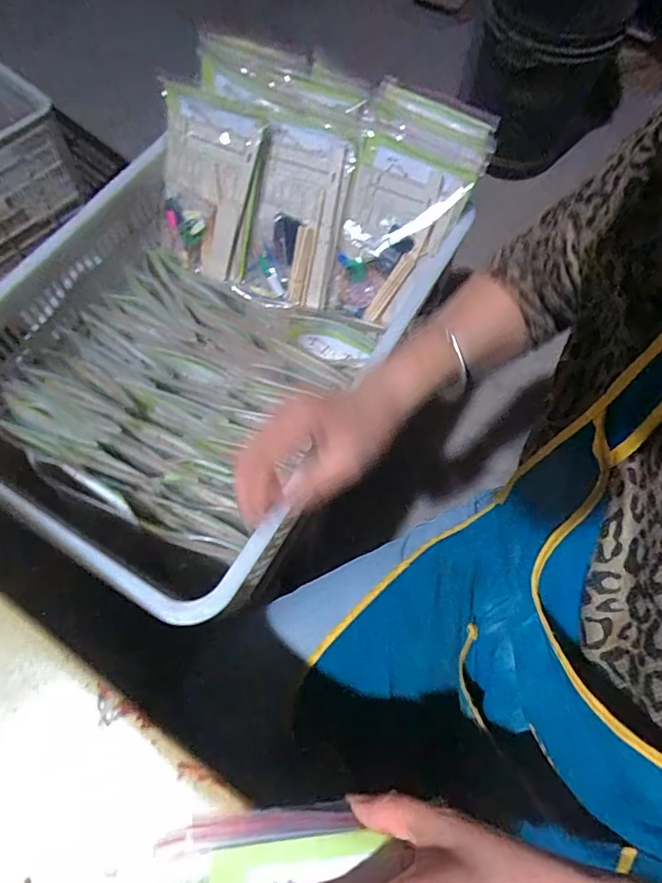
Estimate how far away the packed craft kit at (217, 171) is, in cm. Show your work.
Edge pixels: (228, 111), (191, 265)
True span ≈ 20.8 cm
Apparent span = √((228 − 191)² + (265 − 111)²) = 158 px
Focal length ≈ 500 px
Depth = focal length × true span / apparent span = 500 × 20.8 / 158 = 65.8 cm
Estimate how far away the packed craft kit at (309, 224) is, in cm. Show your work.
Edge pixels: (317, 133), (281, 301)
True span ≈ 22.3 cm
Apparent span = √((317 − 281)² + (301 − 133)²) = 172 px
Depth = focal length × true span / apparent span = 500 × 22.3 / 172 = 64.8 cm
